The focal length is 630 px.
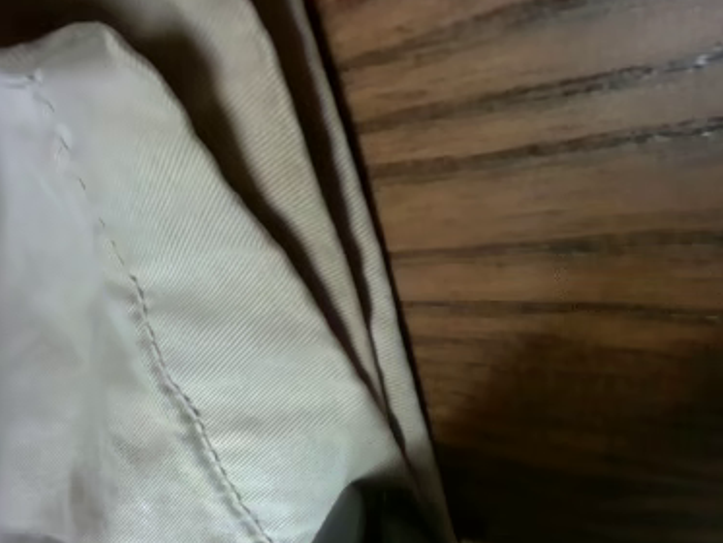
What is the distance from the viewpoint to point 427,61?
0.062m

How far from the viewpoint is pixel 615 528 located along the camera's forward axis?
7.2 centimetres

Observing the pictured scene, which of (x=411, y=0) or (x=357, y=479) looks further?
(x=357, y=479)

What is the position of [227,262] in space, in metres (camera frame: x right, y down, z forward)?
(-0.017, -0.001, 0.083)

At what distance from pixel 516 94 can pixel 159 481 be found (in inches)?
3.29

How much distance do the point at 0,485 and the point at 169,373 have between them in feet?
0.220

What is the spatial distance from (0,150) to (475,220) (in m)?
0.080

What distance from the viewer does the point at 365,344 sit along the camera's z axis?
0.078m

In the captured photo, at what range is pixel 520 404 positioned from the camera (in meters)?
0.072

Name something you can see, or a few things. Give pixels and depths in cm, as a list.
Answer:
- shorts (94, 332): 10.4 cm

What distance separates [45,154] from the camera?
0.310 ft

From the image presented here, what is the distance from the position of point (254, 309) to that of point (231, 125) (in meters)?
0.024

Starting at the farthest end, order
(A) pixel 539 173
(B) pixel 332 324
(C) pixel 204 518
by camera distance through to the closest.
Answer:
(C) pixel 204 518 > (B) pixel 332 324 > (A) pixel 539 173

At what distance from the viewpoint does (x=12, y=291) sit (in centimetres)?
11.5

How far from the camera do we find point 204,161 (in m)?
0.079

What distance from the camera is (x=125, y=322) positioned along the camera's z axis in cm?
9.7

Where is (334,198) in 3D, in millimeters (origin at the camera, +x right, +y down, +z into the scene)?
(-3, -8, 74)
